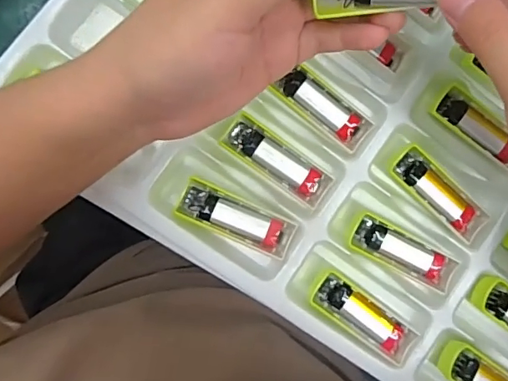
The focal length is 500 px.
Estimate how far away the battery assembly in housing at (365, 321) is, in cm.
34.8
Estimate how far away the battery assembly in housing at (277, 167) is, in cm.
34.1
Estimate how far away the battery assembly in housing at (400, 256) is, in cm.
35.2
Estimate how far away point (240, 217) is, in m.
0.330
